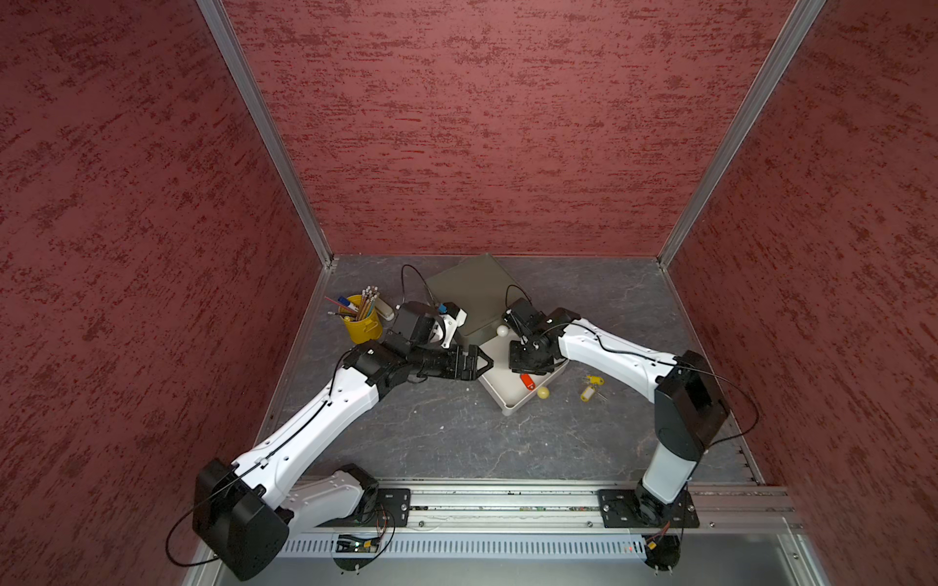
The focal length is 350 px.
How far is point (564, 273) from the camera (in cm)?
119.9
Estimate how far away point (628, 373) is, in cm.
52.4
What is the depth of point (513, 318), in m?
0.718
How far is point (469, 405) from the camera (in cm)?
90.4
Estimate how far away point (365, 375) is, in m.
0.514
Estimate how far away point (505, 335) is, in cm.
82.6
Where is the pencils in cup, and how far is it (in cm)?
(359, 312), 93.7 cm
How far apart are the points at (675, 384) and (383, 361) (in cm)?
40.9
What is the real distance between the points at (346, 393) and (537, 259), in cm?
87.8
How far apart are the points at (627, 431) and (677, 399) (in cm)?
48.8
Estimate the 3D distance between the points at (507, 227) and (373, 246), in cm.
47.4
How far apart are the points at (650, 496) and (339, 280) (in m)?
1.027
